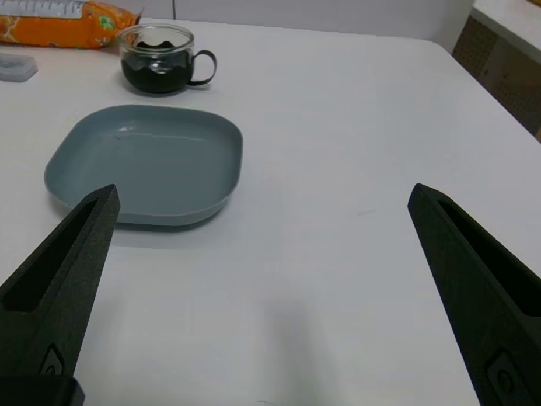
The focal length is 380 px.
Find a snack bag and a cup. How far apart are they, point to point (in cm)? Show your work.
Snack bag: at (67, 24), depth ≈ 44.1 cm
Cup: at (168, 75), depth ≈ 36.9 cm
Offset in the image plane ≈ 15.7 cm
Depth offset = 44.1 - 36.9 = 7.2 cm
Distance = √(offset in the image plane² + depth offset²) = √(15.7² + 7.2²) = 17.3 cm
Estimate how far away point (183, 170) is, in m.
0.292
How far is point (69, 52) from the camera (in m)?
0.458
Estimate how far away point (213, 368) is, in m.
0.186
